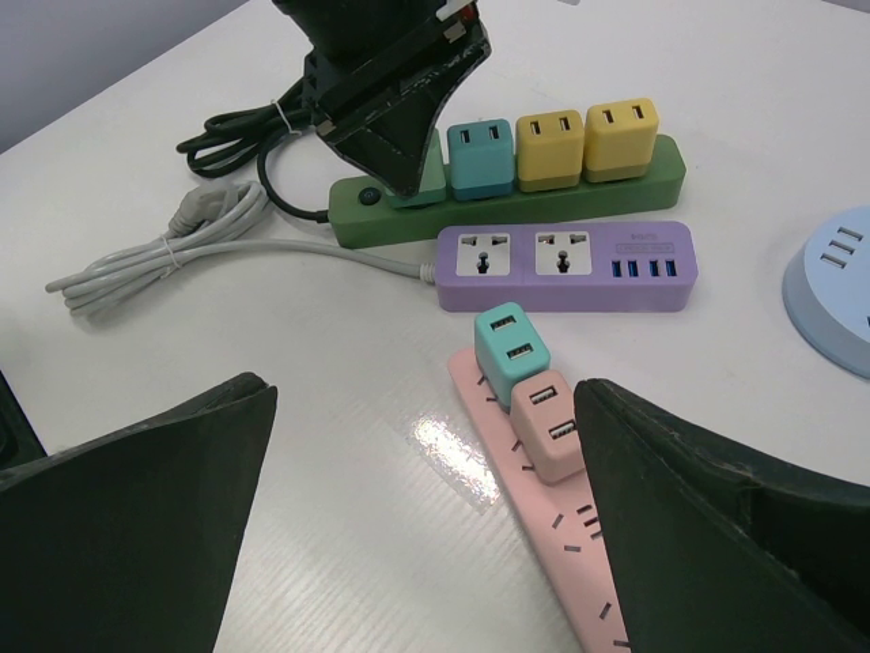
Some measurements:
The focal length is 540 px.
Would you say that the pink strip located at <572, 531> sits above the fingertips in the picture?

no

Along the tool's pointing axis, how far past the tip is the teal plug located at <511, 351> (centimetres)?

7.1 cm

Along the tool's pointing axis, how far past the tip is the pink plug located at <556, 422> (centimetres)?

3.4 cm

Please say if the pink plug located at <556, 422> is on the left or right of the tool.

right

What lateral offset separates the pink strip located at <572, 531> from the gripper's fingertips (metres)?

right: 0.069 m

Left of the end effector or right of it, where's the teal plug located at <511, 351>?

right

